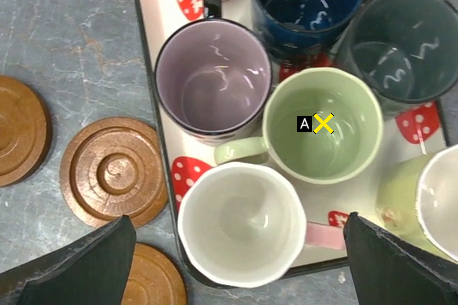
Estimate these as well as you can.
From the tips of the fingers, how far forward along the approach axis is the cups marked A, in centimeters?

19.2 centimetres.

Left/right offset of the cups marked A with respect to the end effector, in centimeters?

7.9 centimetres right.

